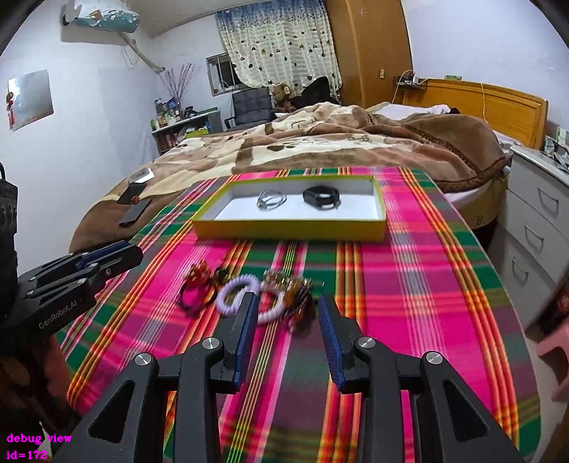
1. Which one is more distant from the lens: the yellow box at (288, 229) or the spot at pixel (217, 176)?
spot at pixel (217, 176)
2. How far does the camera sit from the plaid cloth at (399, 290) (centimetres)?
20.9
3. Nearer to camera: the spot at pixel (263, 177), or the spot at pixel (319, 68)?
spot at pixel (263, 177)
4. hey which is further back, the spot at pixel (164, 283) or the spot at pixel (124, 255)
spot at pixel (164, 283)
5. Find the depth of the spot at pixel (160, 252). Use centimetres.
33.2
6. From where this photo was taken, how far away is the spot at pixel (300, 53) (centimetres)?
210.4
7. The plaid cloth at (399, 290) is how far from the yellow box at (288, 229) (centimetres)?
15.8
